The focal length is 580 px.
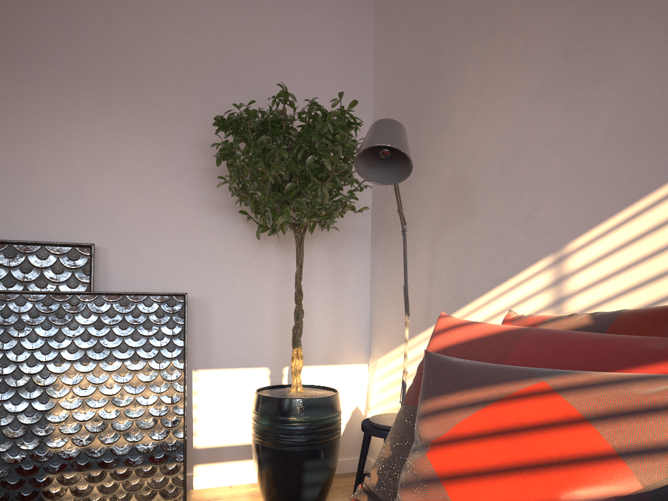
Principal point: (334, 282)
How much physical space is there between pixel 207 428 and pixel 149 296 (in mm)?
775

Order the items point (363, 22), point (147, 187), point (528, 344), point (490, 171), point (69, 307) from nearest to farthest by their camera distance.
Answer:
1. point (528, 344)
2. point (490, 171)
3. point (69, 307)
4. point (147, 187)
5. point (363, 22)

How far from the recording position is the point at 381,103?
130 inches

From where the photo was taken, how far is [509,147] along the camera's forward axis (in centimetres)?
224

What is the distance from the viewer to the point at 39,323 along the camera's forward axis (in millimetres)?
2575

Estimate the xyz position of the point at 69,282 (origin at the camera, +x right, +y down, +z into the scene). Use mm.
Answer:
(-1238, -1, 2703)

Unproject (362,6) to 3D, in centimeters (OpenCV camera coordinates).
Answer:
(17, -161, 338)

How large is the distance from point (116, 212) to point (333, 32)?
1.60 m

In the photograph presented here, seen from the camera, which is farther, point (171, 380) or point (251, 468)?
point (251, 468)

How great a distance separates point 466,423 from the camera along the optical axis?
3.67ft

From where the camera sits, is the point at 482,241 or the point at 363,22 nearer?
the point at 482,241

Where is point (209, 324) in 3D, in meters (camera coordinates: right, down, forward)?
(-0.65, 0.22, 3.03)

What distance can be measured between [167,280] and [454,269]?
1.44 metres

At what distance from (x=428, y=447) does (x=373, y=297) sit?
2.22 metres

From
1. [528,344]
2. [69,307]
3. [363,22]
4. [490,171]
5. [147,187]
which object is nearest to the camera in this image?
[528,344]

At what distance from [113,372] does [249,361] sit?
28.3 inches

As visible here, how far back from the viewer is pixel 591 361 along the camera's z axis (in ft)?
4.09

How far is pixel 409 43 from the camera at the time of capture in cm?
300

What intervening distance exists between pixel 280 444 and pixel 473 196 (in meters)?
1.39

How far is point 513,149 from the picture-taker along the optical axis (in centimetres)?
222

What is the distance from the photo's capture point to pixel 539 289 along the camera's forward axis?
2.07 meters

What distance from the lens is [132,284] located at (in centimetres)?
289
